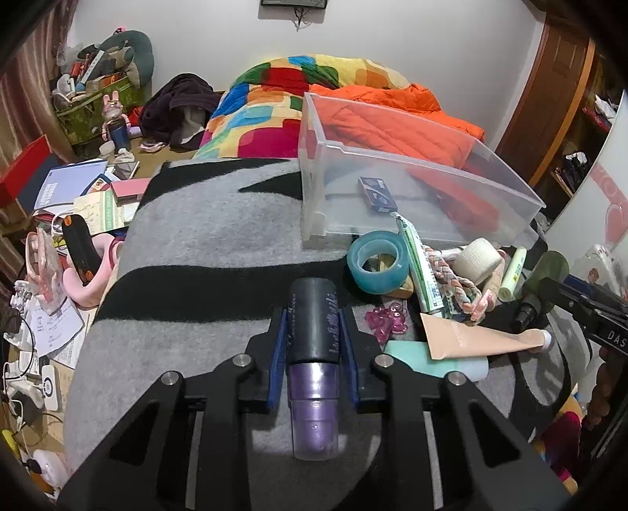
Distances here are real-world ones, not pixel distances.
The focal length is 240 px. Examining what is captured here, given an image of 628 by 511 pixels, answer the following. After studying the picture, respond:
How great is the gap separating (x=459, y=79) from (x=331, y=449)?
2.229 meters

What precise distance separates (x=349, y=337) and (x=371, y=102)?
23.22 inches

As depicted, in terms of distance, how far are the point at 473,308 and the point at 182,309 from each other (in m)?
0.172

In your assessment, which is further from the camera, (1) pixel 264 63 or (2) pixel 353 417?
(1) pixel 264 63

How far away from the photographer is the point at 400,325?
0.134 m

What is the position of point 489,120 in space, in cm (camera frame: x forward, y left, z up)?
(156.7, -165.2, 125.6)

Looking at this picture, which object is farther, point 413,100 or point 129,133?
point 129,133

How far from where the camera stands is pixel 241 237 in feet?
0.535

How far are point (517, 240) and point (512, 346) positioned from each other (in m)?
0.205

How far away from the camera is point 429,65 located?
122.4 centimetres

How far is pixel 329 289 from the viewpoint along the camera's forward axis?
0.115 m

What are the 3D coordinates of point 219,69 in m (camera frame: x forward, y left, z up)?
(1.177, 0.638, 1.236)

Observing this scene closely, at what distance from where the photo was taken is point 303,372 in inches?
3.66

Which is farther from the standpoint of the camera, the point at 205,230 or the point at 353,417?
the point at 205,230

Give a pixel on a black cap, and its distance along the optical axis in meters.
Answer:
[313,353], 0.094 meters

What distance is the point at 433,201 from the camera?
16.3cm

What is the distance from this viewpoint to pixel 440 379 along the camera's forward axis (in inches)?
2.64

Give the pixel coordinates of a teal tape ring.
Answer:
[378,261]

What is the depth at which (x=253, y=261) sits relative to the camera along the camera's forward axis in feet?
0.502
